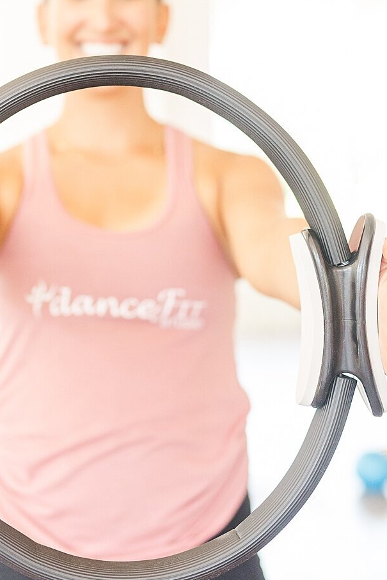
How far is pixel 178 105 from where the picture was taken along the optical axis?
1542 mm

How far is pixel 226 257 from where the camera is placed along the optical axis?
3.28 feet

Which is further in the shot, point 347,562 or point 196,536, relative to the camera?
point 347,562

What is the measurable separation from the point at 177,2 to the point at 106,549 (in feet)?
3.22

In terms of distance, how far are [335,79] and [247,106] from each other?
3.61 feet

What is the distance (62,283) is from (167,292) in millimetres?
114

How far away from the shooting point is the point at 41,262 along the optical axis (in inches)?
37.5

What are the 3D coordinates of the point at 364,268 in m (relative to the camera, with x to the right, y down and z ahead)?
(0.11, -0.01, 0.60)

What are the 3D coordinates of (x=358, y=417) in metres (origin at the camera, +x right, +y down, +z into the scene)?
(0.31, 0.24, 1.76)

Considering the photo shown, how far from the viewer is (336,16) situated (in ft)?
5.38

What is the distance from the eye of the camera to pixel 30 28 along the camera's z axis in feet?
4.86

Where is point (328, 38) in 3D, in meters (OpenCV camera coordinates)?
(0.25, -0.47, 1.65)

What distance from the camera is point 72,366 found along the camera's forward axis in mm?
971

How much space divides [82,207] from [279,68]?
2.58 ft

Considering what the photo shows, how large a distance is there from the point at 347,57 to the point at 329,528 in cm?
90

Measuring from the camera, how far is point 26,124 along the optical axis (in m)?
1.48

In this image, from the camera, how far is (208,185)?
38.7 inches

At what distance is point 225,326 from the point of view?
1.03 metres

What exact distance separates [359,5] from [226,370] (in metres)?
0.91

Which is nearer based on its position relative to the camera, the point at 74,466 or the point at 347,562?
the point at 74,466
